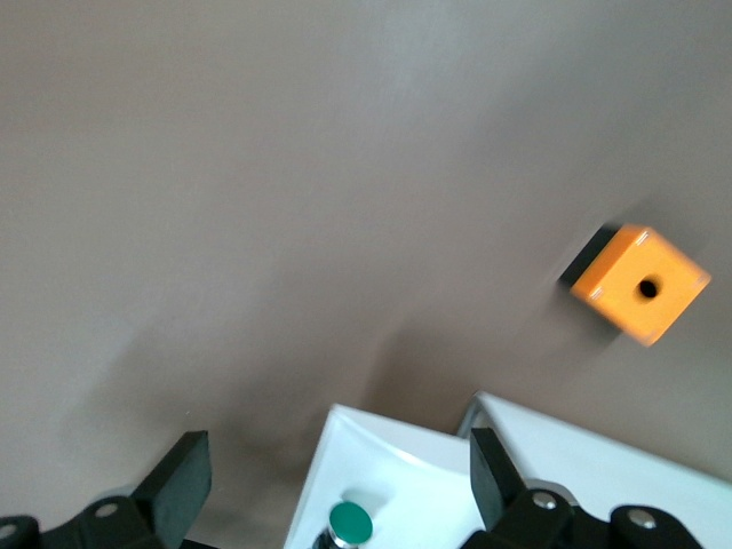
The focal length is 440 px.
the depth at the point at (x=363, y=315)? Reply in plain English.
From where the picture was taken, the point at (x=363, y=315) is about 43.9 cm away.
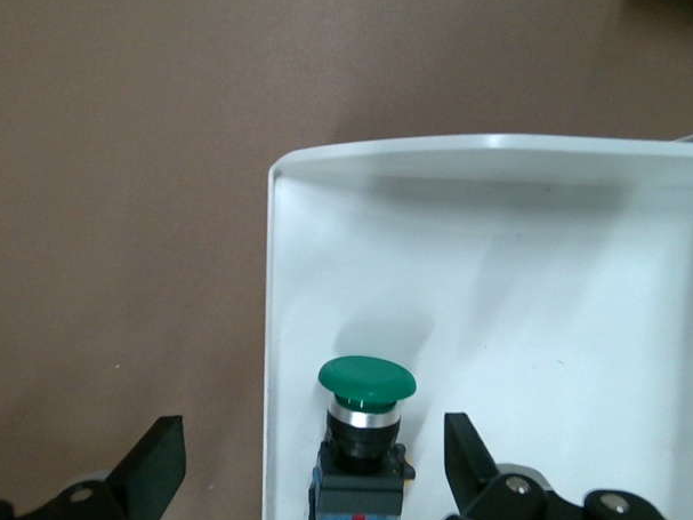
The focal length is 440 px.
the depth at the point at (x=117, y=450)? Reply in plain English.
From where the picture was taken, the point at (x=117, y=450) is about 26.8 cm away.
